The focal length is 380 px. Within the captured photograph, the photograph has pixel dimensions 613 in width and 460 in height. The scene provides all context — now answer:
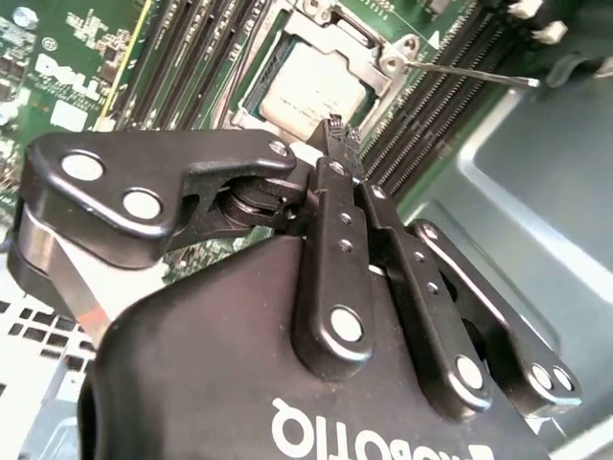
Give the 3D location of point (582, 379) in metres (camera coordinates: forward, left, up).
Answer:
(0.124, -0.092, -0.050)

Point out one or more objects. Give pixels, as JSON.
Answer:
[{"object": "thin locking lever", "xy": [468, 71]}]

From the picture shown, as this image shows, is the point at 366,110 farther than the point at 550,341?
Yes

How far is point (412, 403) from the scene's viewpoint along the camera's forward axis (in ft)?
0.231

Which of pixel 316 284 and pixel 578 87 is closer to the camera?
pixel 316 284

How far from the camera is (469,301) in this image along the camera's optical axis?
4.37 inches

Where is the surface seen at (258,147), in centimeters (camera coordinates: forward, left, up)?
(11.1, 1.4, 2.4)

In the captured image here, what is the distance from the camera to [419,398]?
72 mm

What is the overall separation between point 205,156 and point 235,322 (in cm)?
4.6

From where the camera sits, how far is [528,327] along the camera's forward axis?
107 millimetres

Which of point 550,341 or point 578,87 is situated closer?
point 550,341

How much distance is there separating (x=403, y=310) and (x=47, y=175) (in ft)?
0.253

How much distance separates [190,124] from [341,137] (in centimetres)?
7.7

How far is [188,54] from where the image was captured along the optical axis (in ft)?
0.550

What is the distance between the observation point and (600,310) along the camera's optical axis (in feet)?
0.420

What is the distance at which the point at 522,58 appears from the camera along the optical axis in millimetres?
193

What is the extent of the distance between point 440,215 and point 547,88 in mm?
82

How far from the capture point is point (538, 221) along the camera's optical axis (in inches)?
6.41
